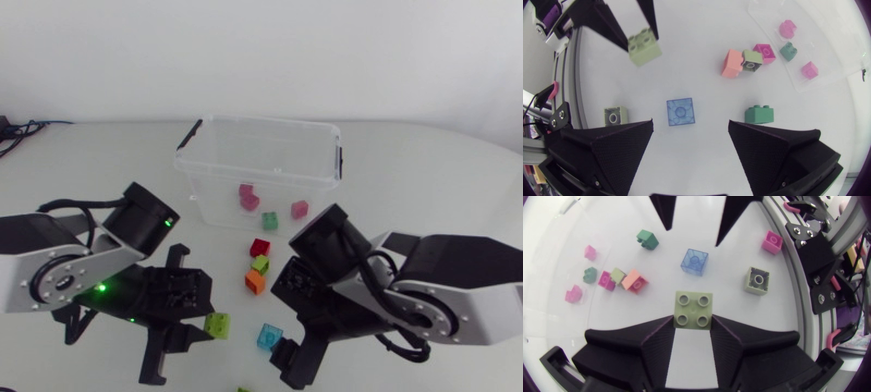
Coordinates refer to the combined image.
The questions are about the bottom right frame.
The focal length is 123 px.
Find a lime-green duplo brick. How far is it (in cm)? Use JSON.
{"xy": [694, 308], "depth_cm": 9.7}
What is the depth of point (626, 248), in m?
0.236
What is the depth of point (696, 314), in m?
0.096
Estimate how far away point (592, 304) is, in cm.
20.6
